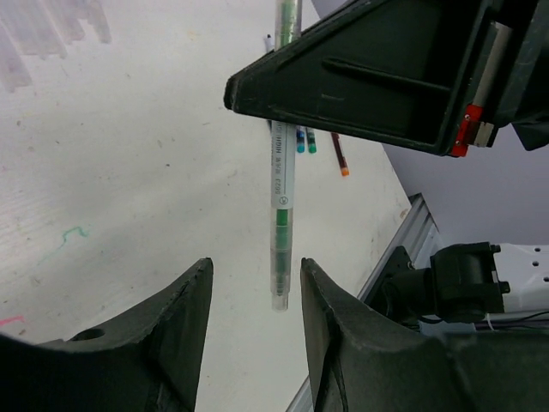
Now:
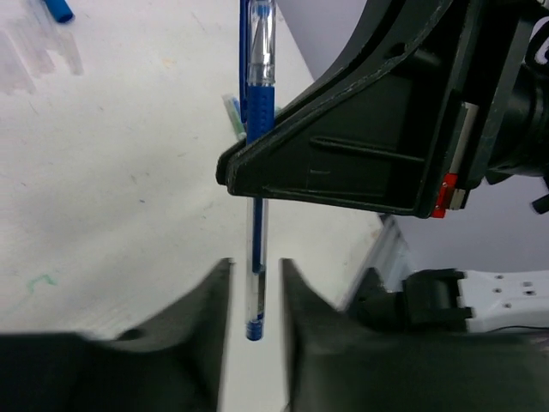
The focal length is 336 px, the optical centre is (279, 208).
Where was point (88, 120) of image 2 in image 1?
[116, 86]
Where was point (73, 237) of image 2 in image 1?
[103, 194]
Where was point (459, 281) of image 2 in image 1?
[494, 254]
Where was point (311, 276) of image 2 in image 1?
[337, 250]
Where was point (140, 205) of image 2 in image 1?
[166, 169]
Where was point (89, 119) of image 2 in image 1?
[117, 85]
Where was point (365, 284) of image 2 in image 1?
[393, 261]
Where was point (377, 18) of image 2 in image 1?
moved
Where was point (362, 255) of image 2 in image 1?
[390, 233]
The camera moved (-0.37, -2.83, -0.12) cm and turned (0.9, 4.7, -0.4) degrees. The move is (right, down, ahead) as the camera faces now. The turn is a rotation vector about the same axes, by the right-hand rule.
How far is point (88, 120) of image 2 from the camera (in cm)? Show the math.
Match in image 1: (116, 86)
Lens distortion: small
With the camera's turn undone = (116, 86) rotated by (-0.9, -4.7, 0.4) degrees = (82, 85)
Parallax in y = 85 - 120 = -35 px
Pixels from centre = 85 - 208 = -123 px
Depth = (focal length * move down - pixels from centre * move ahead) / parallax = (336 * (-2.83) - (-123) * (-0.12)) / (-35) = (-950.88 - 14.76) / (-35) = -965.64 / (-35) = 27.6 cm
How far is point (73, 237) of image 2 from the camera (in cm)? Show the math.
Match in image 1: (103, 194)
Lens distortion: small
With the camera's turn undone = (103, 194) rotated by (-0.9, -4.7, 0.4) degrees = (66, 197)
Parallax in y = 197 - 237 = -40 px
Pixels from centre = 197 - 208 = -11 px
Depth = (focal length * move down - pixels from centre * move ahead) / parallax = (336 * (-2.83) - (-11) * (-0.12)) / (-40) = (-950.88 - 1.32) / (-40) = -952.2 / (-40) = 23.8 cm
